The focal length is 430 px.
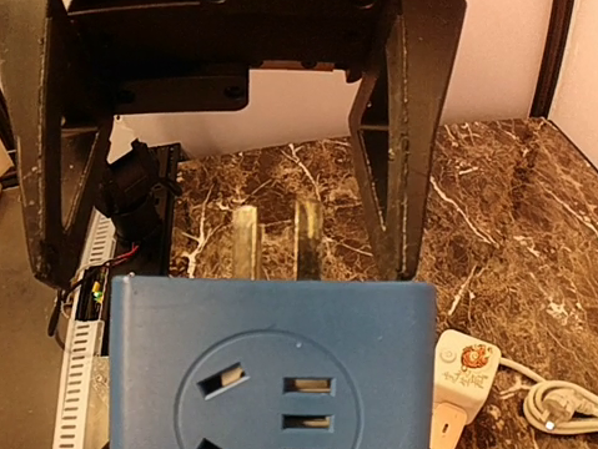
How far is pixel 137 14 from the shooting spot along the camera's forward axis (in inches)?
4.35

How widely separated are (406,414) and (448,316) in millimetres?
424

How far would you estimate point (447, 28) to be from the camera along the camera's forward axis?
95 millimetres

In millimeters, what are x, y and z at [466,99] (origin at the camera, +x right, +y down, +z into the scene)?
(313, -233, 737)

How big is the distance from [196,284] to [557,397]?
15.91 inches

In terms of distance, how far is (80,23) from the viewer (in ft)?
0.352

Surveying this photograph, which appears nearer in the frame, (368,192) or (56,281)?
(56,281)

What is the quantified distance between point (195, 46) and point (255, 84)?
0.574 metres

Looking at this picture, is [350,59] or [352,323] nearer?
[352,323]

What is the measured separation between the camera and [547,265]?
1.619 feet

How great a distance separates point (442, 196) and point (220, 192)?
325 millimetres

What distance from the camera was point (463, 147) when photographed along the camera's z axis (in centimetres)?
67.3

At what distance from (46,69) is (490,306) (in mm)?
488

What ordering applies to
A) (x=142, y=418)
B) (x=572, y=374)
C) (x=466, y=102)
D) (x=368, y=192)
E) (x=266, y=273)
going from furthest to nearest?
(x=466, y=102), (x=266, y=273), (x=572, y=374), (x=368, y=192), (x=142, y=418)

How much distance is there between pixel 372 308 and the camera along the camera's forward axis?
70 millimetres

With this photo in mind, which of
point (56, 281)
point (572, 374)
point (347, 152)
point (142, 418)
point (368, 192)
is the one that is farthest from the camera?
point (347, 152)

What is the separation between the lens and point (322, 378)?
67 mm

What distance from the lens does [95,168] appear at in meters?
0.120

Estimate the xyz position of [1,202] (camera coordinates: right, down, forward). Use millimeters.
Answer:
(-549, -45, 661)

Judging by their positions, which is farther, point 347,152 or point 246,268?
point 347,152

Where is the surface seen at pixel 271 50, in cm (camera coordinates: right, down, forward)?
(-0.8, -5.8, 13.4)

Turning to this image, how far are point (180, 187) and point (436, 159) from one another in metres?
0.405

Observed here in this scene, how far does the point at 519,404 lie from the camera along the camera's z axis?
14.66 inches
